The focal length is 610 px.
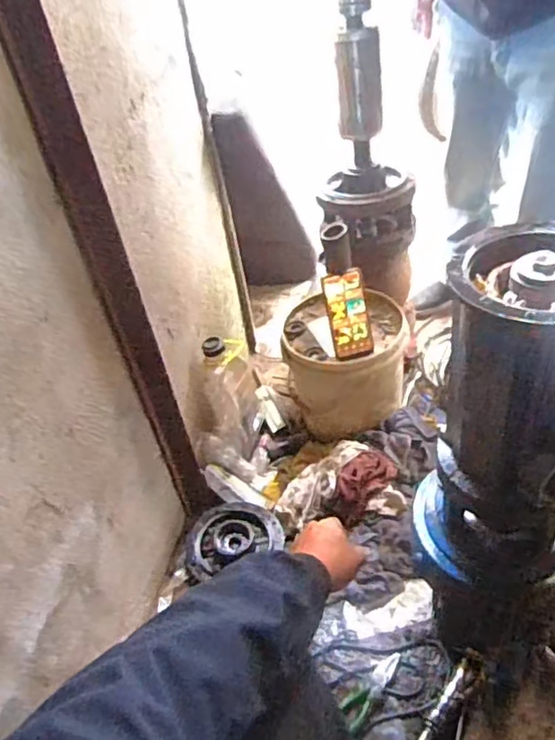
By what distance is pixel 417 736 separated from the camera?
86.6 cm

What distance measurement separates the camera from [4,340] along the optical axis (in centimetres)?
71.4

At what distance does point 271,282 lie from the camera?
5.753ft

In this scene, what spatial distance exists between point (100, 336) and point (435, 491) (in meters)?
0.52

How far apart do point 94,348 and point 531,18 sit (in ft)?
2.91

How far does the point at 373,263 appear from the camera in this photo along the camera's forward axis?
1.35 m

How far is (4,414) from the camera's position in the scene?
0.72 m

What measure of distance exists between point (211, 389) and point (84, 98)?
0.57 metres

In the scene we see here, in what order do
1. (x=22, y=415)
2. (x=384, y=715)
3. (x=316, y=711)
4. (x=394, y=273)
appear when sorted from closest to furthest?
1. (x=316, y=711)
2. (x=22, y=415)
3. (x=384, y=715)
4. (x=394, y=273)

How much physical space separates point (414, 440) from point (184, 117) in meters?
0.74

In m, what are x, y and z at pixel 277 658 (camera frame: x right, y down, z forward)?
(0.000, 0.248, 0.505)

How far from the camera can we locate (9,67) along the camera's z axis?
0.70 meters

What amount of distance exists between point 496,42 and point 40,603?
1172 millimetres

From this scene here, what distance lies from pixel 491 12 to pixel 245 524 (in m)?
1.01

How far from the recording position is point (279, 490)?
1.25m

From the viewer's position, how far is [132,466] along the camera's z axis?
99.0 centimetres

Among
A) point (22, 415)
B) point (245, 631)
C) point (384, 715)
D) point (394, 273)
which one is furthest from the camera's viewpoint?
point (394, 273)

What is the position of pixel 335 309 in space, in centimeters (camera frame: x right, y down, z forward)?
(11.1, -11.0, 114.6)

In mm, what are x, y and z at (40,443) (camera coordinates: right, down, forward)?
(-299, 97, 788)

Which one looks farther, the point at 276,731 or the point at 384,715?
the point at 384,715

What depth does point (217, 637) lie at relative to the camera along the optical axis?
1.505ft

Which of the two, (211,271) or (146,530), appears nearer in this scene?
(146,530)

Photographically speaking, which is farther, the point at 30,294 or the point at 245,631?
the point at 30,294
